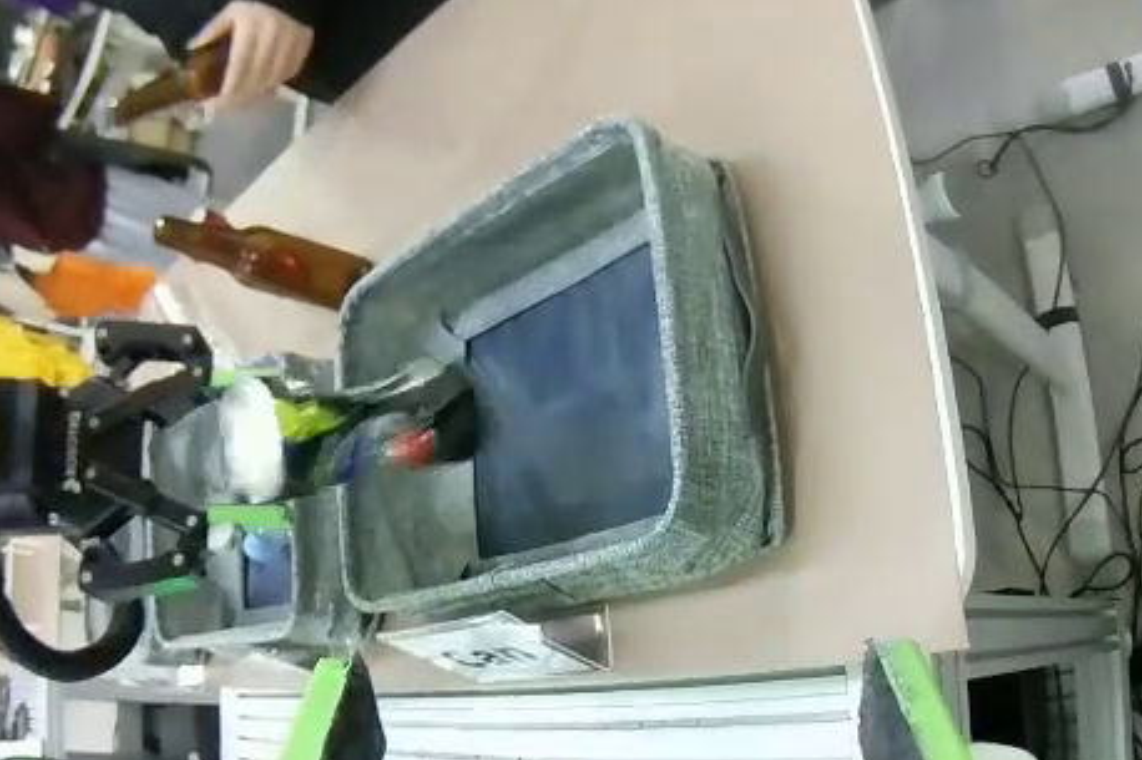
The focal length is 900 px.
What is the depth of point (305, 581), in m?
0.62
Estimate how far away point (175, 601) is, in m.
0.80
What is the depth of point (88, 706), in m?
2.53
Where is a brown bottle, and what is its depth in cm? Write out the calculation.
Location: (270, 260)
Opposite edges: (251, 285), (269, 227)
Apparent span = sqrt((269 - 251)^2 + (285 - 227)^2) = 61 px
True span: about 5.0 cm
Distance from the camera = focal length * true span / apparent span = 900 * 5.0 / 61 = 73.8 cm
